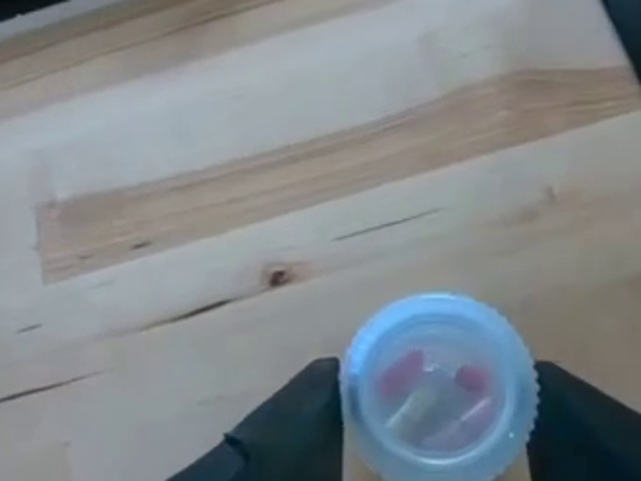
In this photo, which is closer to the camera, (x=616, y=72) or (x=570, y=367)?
(x=570, y=367)

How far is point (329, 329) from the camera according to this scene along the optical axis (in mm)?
163

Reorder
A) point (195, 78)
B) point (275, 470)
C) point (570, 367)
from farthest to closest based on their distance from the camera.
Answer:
point (195, 78) → point (570, 367) → point (275, 470)

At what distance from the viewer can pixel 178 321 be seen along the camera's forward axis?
0.563 ft

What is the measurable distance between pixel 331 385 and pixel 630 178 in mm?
113

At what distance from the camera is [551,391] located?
88 mm

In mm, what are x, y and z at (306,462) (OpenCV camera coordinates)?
(-2, 25, 69)

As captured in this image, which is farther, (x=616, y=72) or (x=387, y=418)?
(x=616, y=72)

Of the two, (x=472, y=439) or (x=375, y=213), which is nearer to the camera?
(x=472, y=439)

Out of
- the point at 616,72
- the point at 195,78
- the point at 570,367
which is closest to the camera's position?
the point at 570,367

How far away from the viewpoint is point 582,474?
0.07 meters

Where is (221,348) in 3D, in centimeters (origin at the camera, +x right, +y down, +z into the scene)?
(-2.6, 2.9, 16.7)

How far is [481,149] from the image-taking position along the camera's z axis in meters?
0.17

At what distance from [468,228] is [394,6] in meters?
0.07

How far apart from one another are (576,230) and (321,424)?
0.11 meters

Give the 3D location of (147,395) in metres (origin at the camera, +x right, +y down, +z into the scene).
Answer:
(-0.045, 0.041, 0.166)

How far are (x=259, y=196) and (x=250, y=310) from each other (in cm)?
3.3

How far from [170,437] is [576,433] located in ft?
0.37

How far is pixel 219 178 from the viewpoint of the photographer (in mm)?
183

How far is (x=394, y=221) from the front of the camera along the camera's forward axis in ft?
0.55

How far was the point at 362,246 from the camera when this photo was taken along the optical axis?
168mm

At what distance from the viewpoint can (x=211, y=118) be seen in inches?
7.50

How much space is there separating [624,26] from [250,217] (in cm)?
12.0
